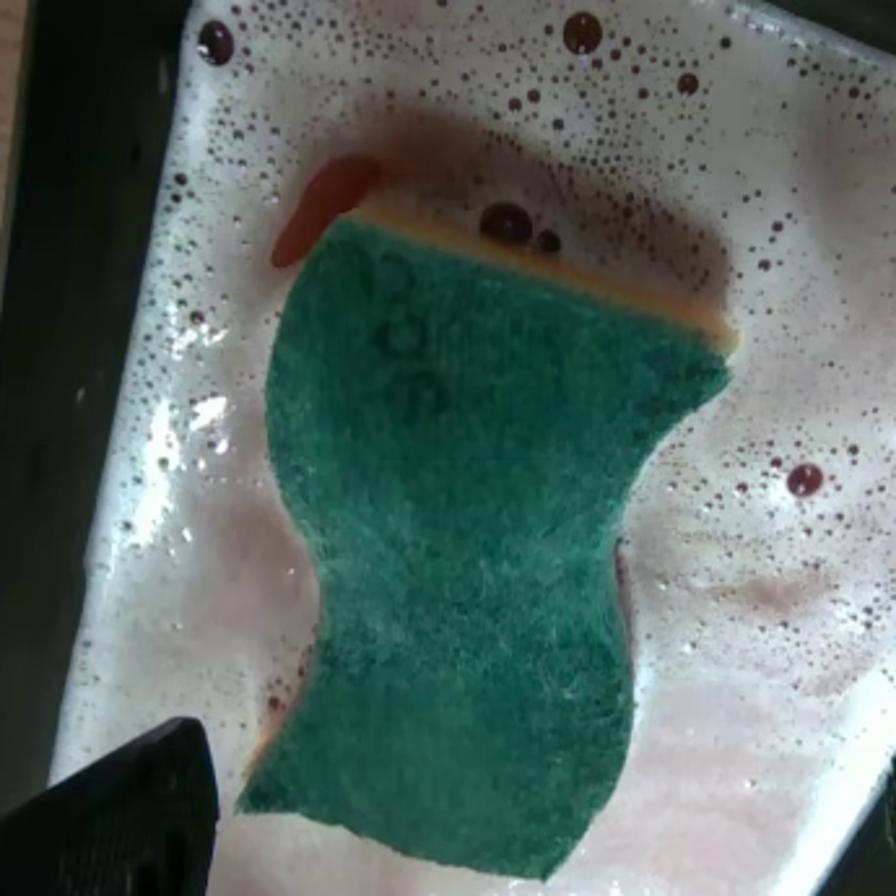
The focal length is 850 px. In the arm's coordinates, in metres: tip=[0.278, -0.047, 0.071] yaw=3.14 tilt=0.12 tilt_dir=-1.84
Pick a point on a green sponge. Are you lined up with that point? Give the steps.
Green sponge: at (471, 531)
Spot straight below the gripper: (536, 559)
Gap right in the picture ≈ -0.011 m
Gap up in the picture ≈ 0.006 m
Picture right, in the arm's axes = (cos(yaw), sin(yaw)) = (cos(3.14), sin(3.14)) = (-1.000, 0.002)
Picture up, in the arm's axes = (-sin(yaw), cos(yaw)) = (-0.002, -1.000)
Move = gap right * picture right + gap up * picture up = -0.011 * (-1.000, 0.002) + 0.006 * (-0.002, -1.000) = (0.011, -0.006) m
New position = tip + move = (0.278, -0.047) + (0.011, -0.006) = (0.289, -0.053) m
Length of the move = sqrt(0.011^2 + (-0.006)^2) = 0.013 m
Lined up (within 0.02 m)? 0.013 < 0.02, so yes
